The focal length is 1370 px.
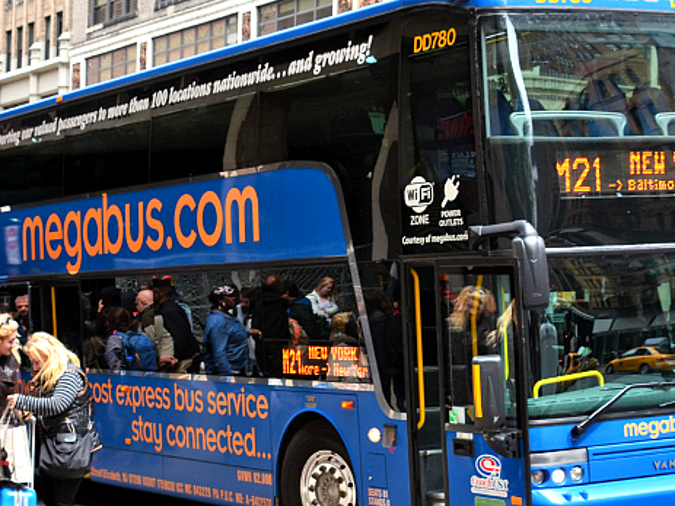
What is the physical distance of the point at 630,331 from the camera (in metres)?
8.29

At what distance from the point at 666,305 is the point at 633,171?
85cm

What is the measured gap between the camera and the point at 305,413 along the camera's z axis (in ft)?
33.0

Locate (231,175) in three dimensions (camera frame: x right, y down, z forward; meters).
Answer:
(-0.85, -0.62, 10.89)

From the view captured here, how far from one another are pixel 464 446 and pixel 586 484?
80 cm

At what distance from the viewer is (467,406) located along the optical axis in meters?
8.47

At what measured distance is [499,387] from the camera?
807 centimetres

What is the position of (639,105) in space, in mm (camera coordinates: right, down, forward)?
(1884, -919, 8543)

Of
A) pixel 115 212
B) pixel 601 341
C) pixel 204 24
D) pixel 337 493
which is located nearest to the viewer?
pixel 601 341

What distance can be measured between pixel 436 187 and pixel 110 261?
4.67m

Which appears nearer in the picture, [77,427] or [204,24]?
[77,427]

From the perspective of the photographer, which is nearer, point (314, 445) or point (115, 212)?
point (314, 445)

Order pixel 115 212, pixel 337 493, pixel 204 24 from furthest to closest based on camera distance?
pixel 204 24 → pixel 115 212 → pixel 337 493

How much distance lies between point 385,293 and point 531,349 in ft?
4.57

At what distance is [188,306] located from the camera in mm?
11400

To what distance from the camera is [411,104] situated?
9006mm

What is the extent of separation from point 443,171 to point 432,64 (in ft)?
2.38

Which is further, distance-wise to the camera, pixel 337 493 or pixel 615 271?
pixel 337 493

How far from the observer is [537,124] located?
823cm

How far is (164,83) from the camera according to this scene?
11972mm

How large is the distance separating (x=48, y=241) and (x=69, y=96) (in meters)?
1.44

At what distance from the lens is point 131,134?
12.3 m

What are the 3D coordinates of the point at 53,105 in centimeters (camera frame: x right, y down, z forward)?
(-286, -148, 1379)
